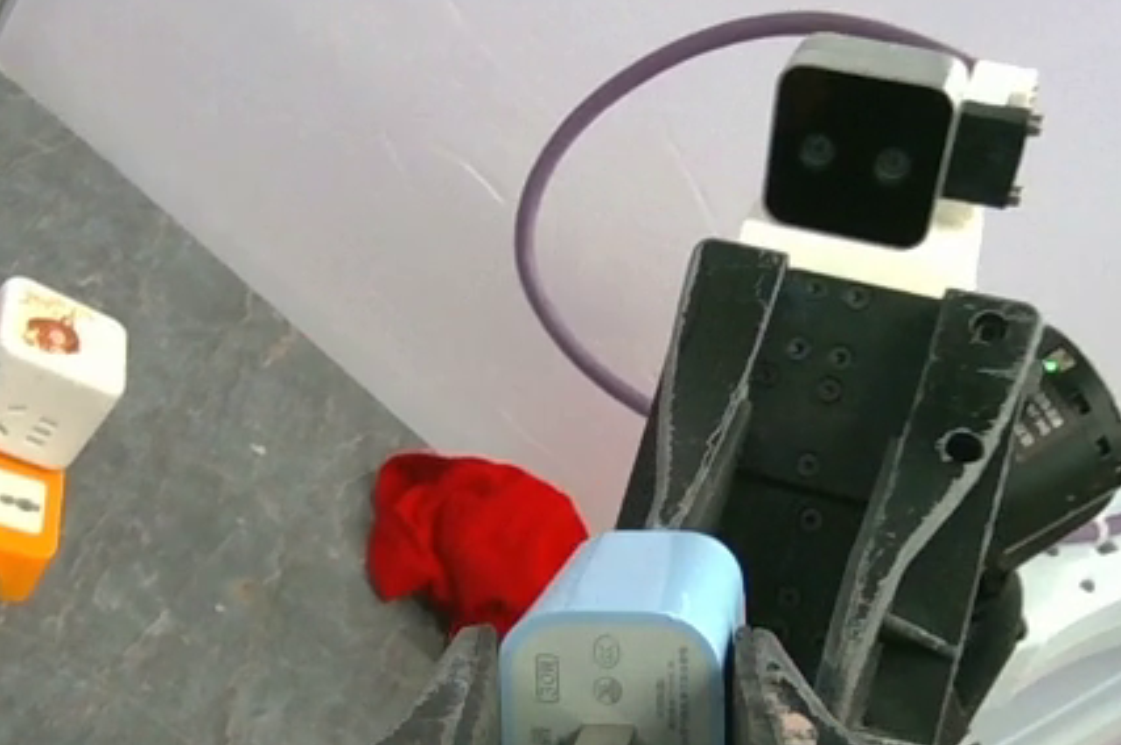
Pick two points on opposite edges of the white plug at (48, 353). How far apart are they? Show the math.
Actual span ≈ 7.7 cm
Opposite edges: (1, 453), (74, 299)
Span in pixels = √((74 - 1)² + (453 - 299)²) = 170 px
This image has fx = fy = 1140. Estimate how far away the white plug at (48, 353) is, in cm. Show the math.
Depth = focal length · actual span / span in pixels = 1140 · 7.7 / 170 = 51.6 cm
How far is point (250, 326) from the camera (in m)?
0.789
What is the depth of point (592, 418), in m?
0.845
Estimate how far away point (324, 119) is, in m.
0.803
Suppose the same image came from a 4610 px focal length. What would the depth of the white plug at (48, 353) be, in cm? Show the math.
Depth = focal length · actual span / span in pixels = 4610 · 7.7 / 170 = 208.8 cm
